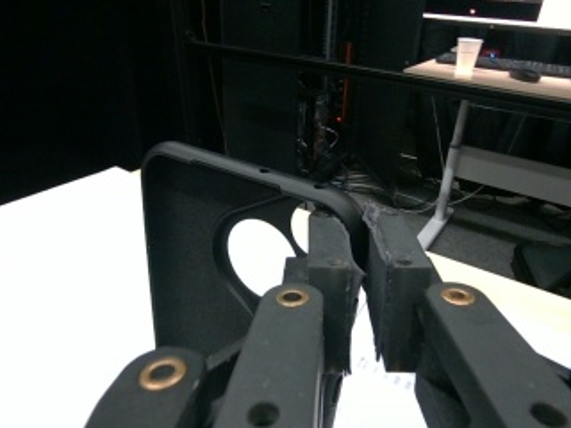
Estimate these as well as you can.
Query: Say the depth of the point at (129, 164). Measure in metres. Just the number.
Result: 1.67
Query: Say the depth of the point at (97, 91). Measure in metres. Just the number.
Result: 1.47
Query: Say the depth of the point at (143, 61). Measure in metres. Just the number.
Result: 1.58
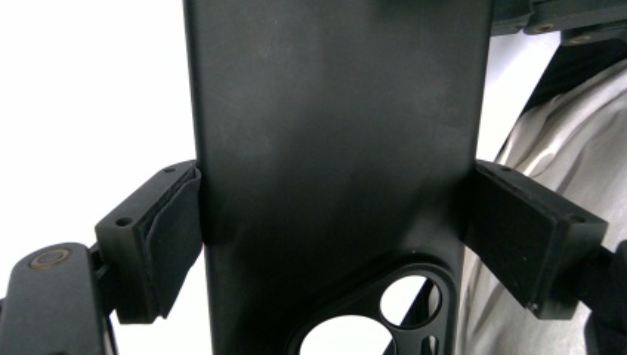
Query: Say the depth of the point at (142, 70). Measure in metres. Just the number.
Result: 0.14
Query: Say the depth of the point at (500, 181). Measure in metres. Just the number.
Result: 0.08
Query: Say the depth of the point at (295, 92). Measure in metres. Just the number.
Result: 0.07
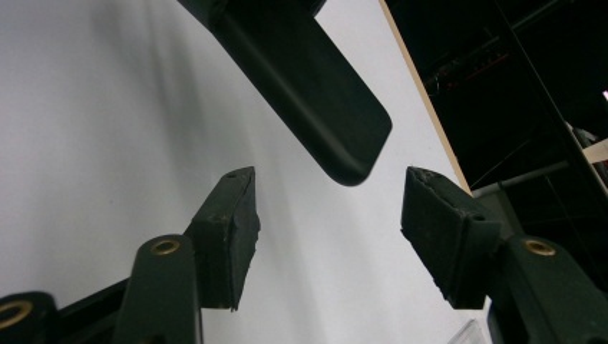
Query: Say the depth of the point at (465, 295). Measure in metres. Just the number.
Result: 0.07
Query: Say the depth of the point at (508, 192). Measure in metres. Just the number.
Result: 1.52
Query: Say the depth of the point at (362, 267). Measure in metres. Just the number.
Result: 0.23
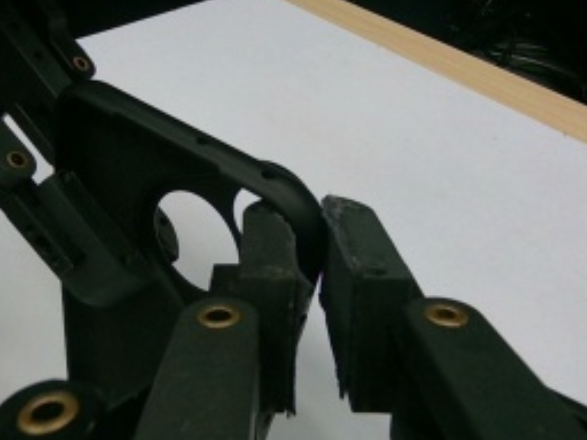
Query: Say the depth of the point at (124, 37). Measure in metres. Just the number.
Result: 0.50
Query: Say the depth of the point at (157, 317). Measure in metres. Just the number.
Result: 0.14
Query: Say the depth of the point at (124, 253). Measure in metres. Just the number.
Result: 0.13
